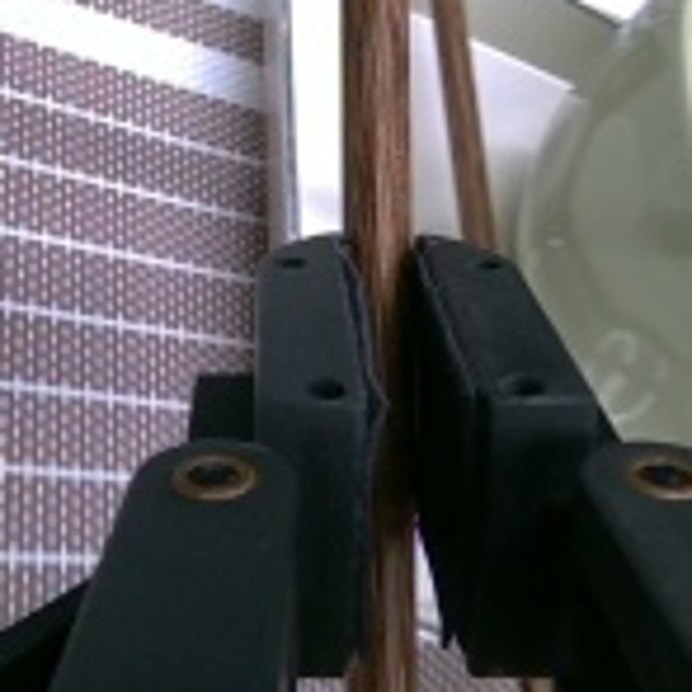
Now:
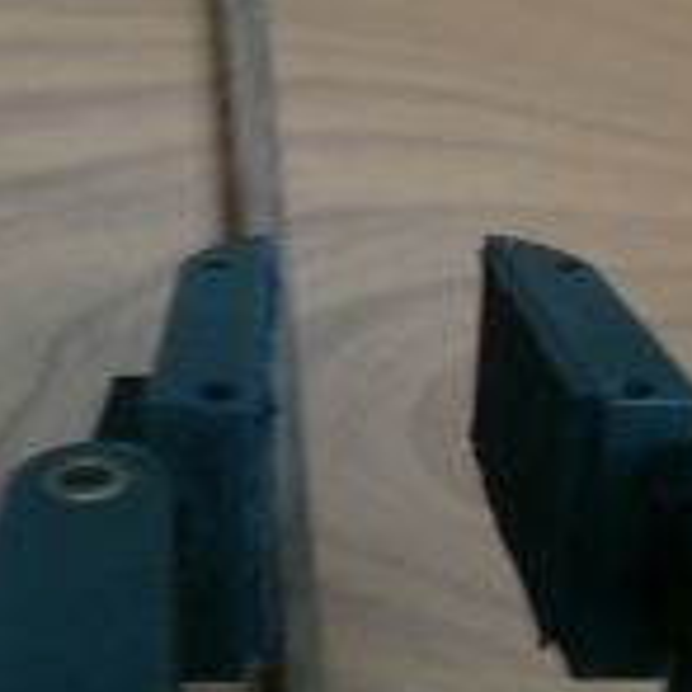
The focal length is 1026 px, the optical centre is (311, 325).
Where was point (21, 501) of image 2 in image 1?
on the gripper
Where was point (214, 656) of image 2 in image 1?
on the gripper
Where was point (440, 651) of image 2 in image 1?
out of view
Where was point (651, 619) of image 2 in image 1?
on the gripper
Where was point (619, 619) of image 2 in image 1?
on the gripper
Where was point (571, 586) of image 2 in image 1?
on the gripper
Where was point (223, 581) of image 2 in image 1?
on the gripper
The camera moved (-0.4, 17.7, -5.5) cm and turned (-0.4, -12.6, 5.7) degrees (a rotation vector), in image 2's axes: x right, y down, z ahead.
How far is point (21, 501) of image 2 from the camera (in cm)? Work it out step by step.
Same point in image 1: it moves with the camera, so can't triangulate
Depth ≈ 6.9 cm
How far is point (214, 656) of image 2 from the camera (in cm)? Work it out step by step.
Same point in image 1: it moves with the camera, so can't triangulate
Depth ≈ 7.9 cm
